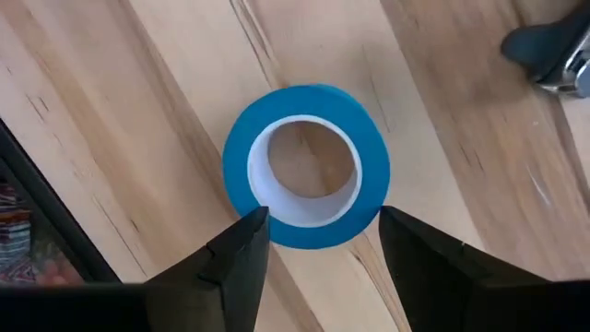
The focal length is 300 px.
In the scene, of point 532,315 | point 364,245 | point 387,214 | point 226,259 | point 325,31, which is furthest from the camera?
point 364,245

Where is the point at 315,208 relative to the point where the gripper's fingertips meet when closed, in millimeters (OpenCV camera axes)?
(-5, -1, 17)

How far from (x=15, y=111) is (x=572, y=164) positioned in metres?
0.26

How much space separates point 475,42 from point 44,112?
8.06 inches

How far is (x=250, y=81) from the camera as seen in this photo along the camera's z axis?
0.13 meters

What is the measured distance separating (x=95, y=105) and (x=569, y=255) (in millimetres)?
229

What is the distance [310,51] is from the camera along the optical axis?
122 mm

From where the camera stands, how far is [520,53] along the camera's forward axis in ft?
0.36

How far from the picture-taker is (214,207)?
0.500ft

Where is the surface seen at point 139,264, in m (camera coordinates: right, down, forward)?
(-0.094, 0.056, 0.173)

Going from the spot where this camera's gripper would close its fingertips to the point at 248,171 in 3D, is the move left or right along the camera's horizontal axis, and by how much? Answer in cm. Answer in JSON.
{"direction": "left", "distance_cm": 3.0}

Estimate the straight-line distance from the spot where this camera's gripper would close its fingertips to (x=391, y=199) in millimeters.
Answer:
39

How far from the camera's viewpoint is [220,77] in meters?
0.13

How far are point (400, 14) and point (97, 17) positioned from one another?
13.3 centimetres

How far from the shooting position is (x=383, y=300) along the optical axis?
0.15 m

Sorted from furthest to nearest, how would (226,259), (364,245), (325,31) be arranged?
(364,245) → (325,31) → (226,259)

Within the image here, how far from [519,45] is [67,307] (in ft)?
0.47

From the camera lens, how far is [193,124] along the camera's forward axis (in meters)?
0.14

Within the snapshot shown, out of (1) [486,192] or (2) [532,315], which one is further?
(1) [486,192]

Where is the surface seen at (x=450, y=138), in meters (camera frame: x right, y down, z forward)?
(0.061, -0.012, 0.122)

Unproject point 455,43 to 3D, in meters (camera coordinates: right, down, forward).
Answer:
(0.058, -0.047, 0.112)

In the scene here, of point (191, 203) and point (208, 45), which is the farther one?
point (191, 203)

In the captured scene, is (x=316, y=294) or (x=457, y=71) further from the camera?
(x=316, y=294)

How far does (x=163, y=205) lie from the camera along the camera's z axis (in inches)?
6.20

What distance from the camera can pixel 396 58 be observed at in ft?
0.39

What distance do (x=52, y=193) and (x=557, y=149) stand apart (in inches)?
9.72

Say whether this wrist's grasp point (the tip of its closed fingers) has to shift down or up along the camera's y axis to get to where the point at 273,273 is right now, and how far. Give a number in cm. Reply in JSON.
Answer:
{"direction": "down", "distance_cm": 3.7}
